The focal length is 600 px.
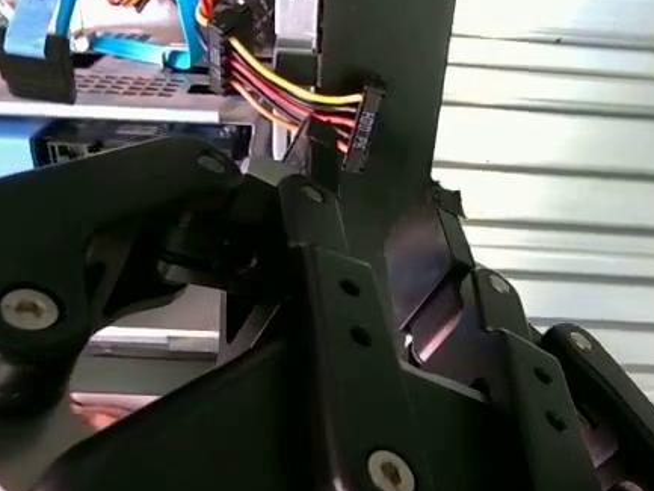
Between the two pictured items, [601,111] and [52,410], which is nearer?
[52,410]

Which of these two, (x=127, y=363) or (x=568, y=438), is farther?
(x=127, y=363)

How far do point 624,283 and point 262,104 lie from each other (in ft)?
1.12

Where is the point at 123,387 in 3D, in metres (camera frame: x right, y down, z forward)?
(-0.078, 0.054, 0.230)

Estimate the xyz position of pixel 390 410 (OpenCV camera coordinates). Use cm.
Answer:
(0.8, 2.0, 7.3)

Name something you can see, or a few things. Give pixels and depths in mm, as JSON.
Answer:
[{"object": "small black power connector", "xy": [366, 120], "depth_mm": 161}]

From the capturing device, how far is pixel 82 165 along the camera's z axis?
93 mm

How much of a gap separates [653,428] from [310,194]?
0.244 ft

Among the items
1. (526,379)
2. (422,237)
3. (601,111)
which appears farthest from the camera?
(601,111)

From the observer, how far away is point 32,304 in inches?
2.70

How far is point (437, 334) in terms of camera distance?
0.13 metres

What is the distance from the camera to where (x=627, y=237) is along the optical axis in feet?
1.32

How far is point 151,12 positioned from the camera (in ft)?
1.04

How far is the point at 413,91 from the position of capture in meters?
0.17

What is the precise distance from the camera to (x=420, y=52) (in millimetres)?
168

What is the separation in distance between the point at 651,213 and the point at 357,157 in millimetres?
305

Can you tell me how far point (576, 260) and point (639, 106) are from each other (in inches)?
4.39

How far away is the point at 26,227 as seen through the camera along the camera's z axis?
7.7 cm
